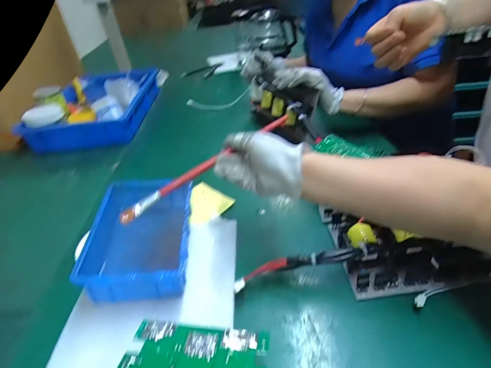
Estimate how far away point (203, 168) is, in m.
0.399
